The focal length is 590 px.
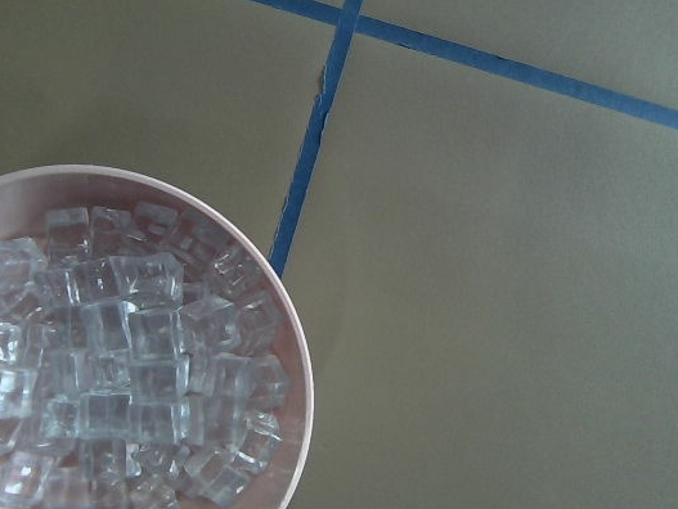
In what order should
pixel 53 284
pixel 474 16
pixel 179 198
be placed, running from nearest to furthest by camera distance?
pixel 179 198 → pixel 53 284 → pixel 474 16

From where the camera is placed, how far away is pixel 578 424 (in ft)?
1.163

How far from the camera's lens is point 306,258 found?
0.351m

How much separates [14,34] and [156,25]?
82 millimetres

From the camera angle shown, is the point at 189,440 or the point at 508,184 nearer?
the point at 189,440

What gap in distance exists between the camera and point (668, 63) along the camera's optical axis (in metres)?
0.340

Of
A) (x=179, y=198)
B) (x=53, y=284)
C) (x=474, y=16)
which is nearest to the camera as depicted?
(x=179, y=198)

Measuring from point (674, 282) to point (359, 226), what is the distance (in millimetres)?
189

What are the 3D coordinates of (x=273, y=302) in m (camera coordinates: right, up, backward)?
(-0.032, -0.024, -0.292)

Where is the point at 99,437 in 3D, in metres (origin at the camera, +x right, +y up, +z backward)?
(-0.121, -0.093, -0.302)

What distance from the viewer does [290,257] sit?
351 millimetres

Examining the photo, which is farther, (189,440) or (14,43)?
(14,43)

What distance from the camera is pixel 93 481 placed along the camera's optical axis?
312 millimetres

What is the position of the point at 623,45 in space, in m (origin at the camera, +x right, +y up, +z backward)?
(0.163, 0.120, -0.340)

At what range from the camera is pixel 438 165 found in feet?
1.136

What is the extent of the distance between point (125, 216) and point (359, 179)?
5.14 inches

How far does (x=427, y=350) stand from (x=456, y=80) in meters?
0.159

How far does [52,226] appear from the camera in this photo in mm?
299

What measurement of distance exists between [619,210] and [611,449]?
0.473ft

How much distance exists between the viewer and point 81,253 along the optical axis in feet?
0.983

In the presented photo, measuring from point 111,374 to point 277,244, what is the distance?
114 mm

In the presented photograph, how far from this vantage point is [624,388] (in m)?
0.353

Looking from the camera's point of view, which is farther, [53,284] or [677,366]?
[677,366]
